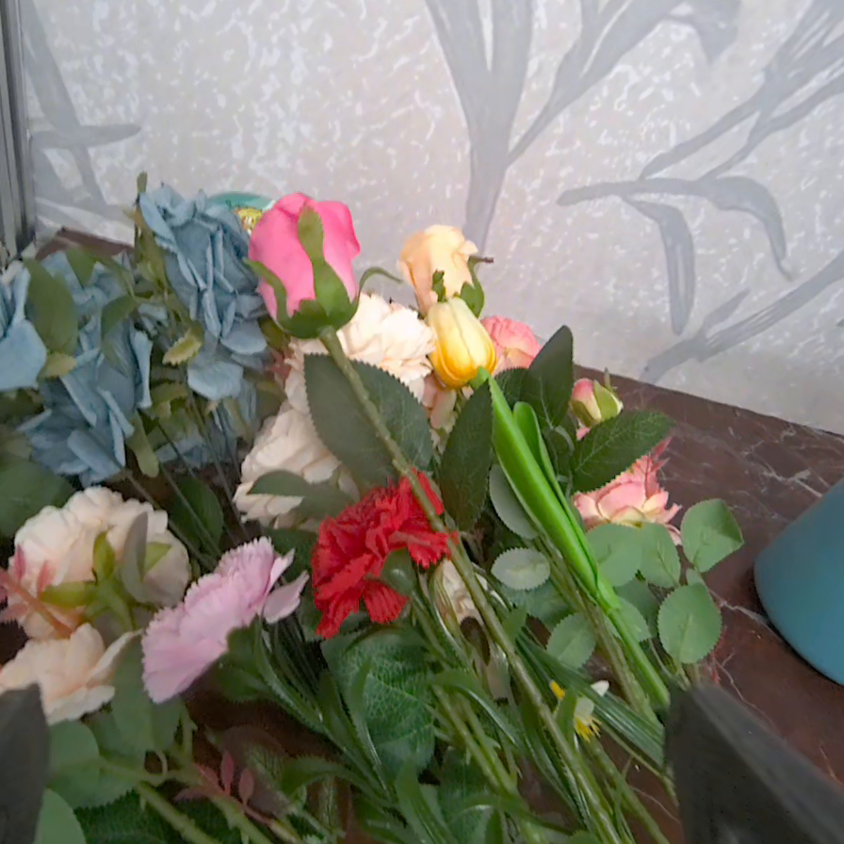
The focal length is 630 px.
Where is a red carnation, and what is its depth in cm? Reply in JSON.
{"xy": [382, 524], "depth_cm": 23.7}
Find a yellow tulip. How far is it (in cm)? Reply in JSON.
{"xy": [464, 355], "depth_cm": 31.9}
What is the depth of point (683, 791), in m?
0.091
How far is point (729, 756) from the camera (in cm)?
7.9
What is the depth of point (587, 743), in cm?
27.1
